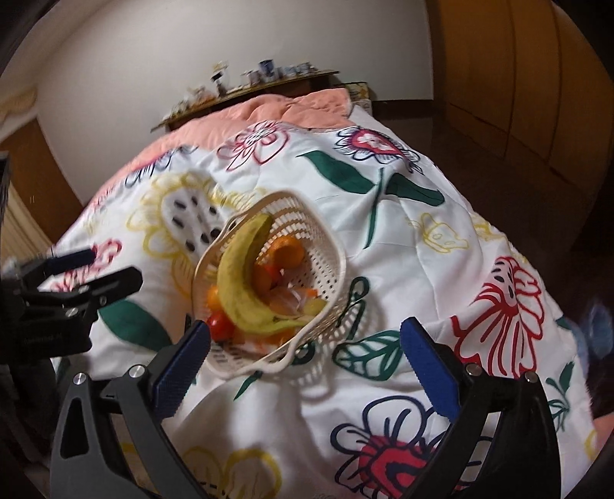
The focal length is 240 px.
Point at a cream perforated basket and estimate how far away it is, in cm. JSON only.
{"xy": [321, 271], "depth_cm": 25.3}
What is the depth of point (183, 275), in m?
0.244
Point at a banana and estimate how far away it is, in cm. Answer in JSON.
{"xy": [240, 300], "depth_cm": 19.2}
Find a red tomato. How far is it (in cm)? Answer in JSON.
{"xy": [220, 326], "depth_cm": 21.2}
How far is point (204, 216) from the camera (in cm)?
34.3
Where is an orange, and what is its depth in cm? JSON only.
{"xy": [286, 251], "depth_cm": 25.9}
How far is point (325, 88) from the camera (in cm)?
220.5
